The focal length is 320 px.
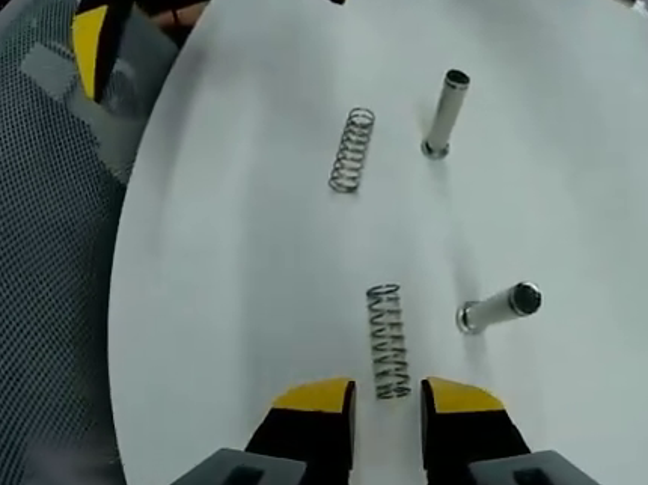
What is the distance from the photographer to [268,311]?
5.86 inches

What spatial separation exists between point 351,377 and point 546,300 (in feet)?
0.35

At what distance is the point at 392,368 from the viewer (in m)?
0.13

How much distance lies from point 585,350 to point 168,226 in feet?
0.80

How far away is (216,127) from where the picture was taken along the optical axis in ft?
0.64

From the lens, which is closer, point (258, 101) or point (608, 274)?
point (608, 274)

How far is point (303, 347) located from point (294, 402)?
4.9 centimetres

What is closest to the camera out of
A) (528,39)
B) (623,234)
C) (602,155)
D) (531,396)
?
(531,396)

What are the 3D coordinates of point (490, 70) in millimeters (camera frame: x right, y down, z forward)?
(123, -135, 196)

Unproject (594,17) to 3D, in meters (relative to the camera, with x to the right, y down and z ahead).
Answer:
(0.368, -0.337, 0.244)

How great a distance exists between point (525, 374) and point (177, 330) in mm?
175

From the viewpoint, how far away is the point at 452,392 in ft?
0.29

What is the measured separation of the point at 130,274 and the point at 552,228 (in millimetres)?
246

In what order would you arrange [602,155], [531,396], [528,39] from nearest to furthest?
[531,396] < [602,155] < [528,39]

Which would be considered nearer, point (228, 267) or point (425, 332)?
point (425, 332)

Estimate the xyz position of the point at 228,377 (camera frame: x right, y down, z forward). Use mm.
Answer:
(-48, 63, 139)

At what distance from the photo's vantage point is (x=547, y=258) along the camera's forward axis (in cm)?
14.1

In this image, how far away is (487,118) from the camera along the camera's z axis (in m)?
0.18

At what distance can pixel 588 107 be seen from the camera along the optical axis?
17.8 cm

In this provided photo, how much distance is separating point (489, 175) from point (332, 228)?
0.10 meters

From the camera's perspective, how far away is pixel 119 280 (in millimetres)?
164

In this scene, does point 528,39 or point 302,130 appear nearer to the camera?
point 302,130

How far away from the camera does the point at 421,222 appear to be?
15.7cm
